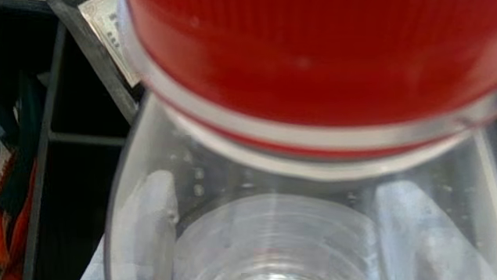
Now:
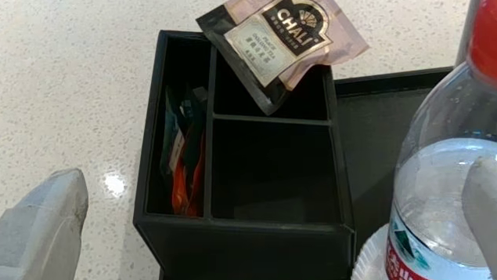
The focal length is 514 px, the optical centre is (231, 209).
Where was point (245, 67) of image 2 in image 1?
[106, 57]
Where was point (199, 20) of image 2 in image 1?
out of view
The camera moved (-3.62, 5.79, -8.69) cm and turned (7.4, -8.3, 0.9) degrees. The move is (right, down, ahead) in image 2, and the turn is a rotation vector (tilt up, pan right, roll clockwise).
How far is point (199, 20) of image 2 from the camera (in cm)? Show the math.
Same point in image 1: out of view, so can't triangulate
Depth: about 37.5 cm
